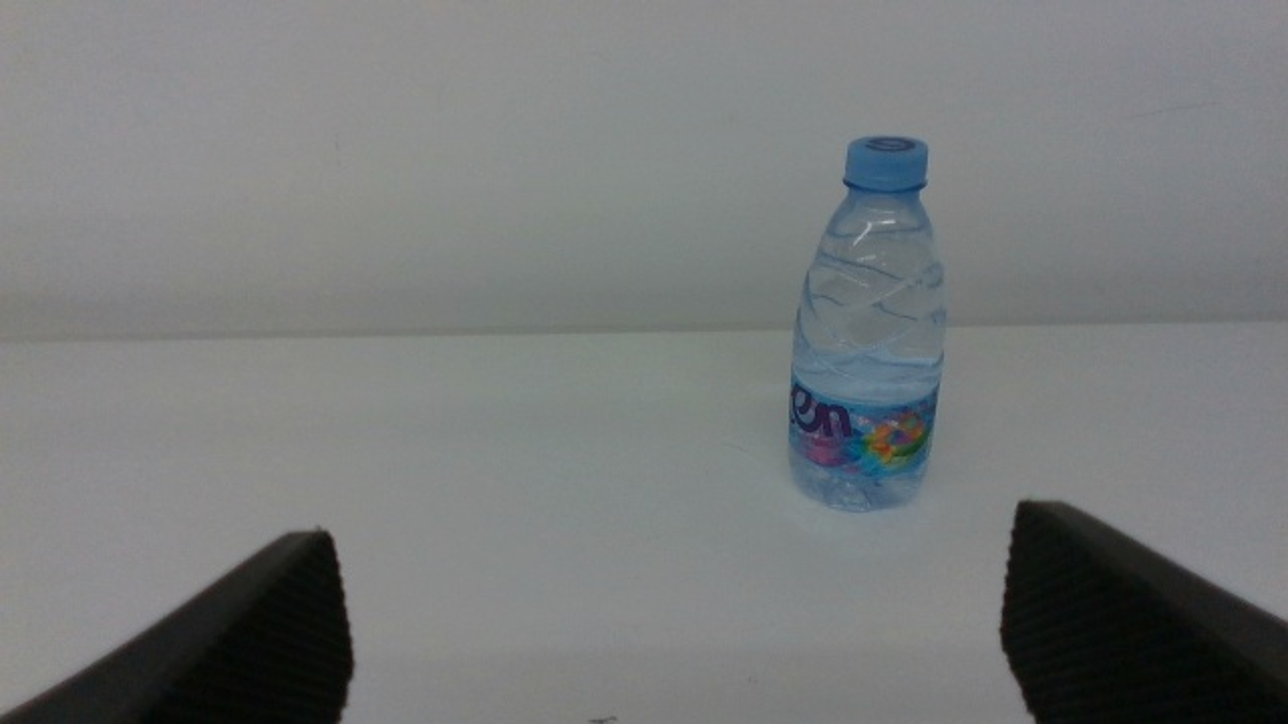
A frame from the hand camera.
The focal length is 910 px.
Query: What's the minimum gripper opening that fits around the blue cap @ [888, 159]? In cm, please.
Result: 3.1 centimetres.
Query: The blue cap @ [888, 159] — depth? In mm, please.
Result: 355 millimetres.
